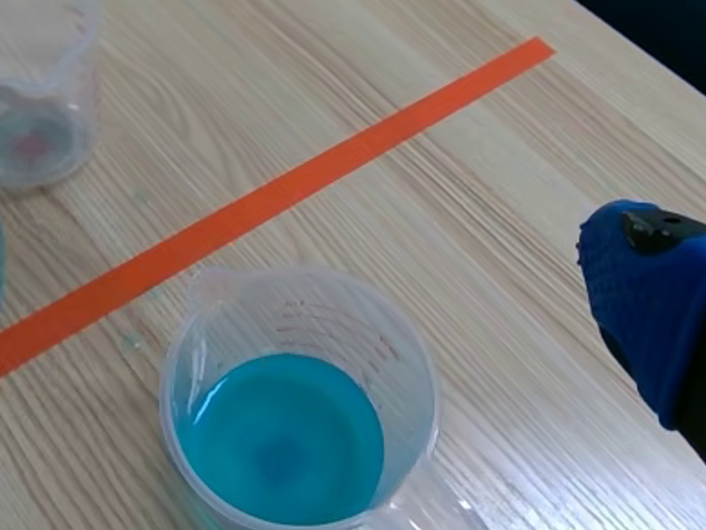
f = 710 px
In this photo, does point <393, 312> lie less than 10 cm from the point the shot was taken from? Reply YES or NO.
NO
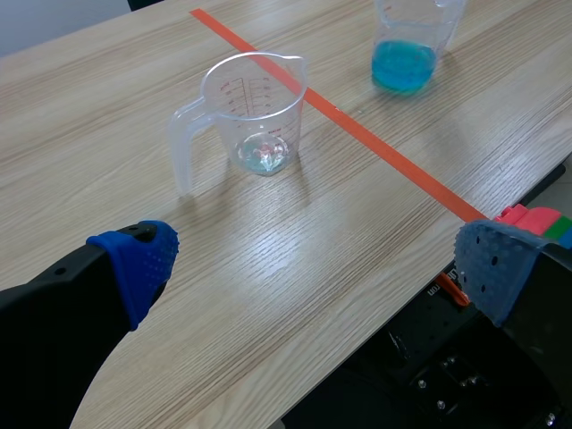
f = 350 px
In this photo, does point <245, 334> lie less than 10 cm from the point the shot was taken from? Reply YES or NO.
NO
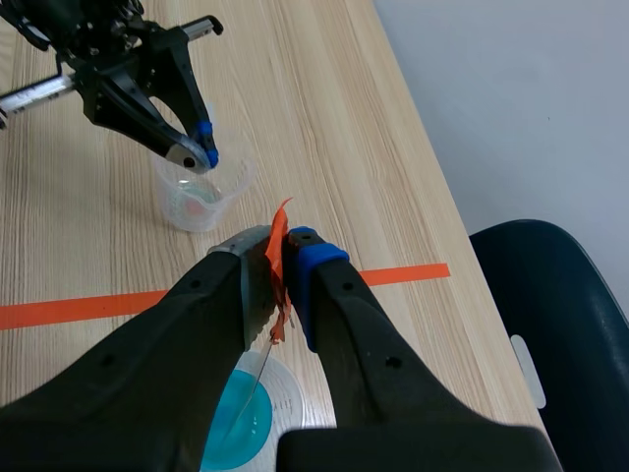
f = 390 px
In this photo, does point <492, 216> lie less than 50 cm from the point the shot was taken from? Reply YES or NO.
NO
